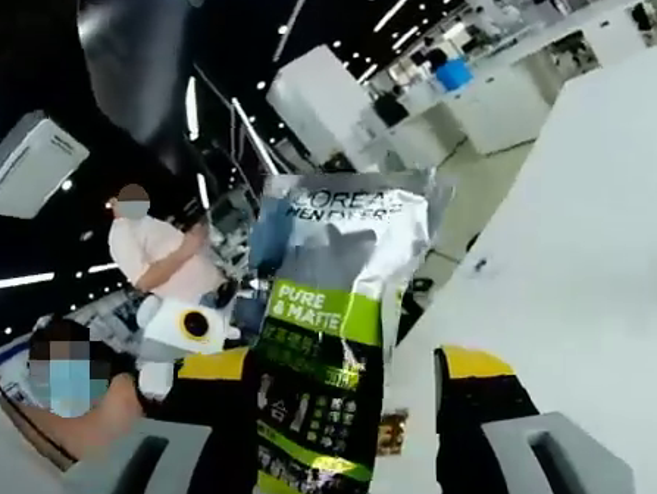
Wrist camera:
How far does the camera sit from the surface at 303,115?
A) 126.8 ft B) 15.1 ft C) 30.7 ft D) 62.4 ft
B)
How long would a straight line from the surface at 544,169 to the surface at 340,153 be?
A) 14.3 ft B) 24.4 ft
A)
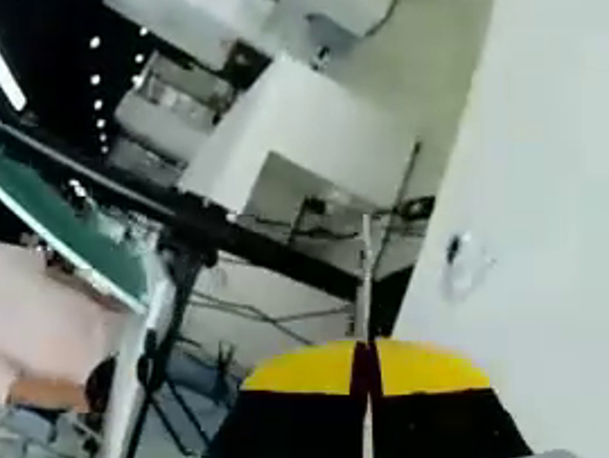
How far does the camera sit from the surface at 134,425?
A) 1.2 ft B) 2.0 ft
A)
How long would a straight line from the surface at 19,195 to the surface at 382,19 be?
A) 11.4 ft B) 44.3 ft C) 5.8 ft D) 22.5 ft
A)
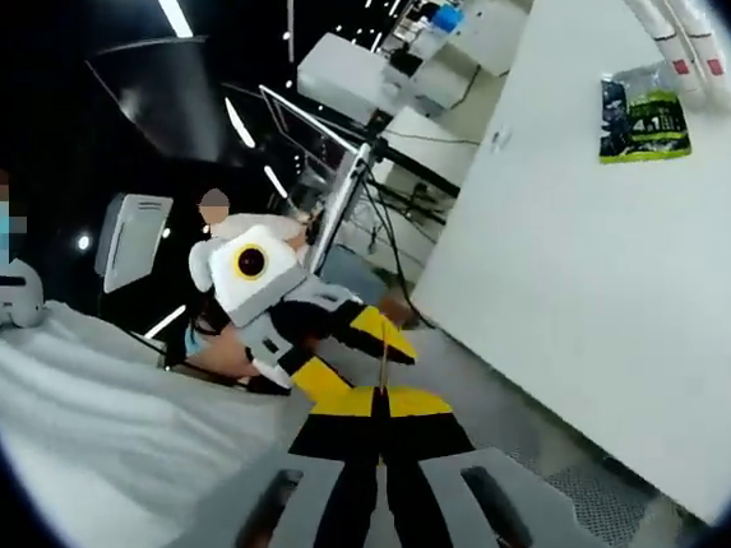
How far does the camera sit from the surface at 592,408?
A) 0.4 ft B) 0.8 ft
A)
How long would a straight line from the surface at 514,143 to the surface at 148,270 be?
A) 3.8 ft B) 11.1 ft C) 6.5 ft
B)
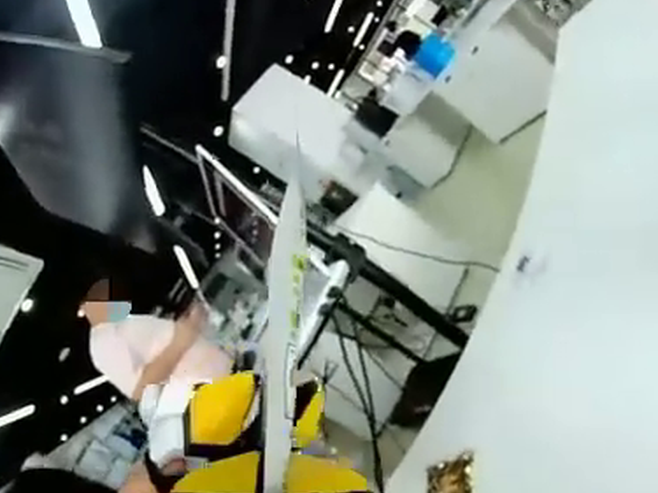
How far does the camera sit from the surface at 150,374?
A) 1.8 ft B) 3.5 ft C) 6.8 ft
B)
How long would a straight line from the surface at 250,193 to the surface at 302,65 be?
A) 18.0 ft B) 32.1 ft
A)
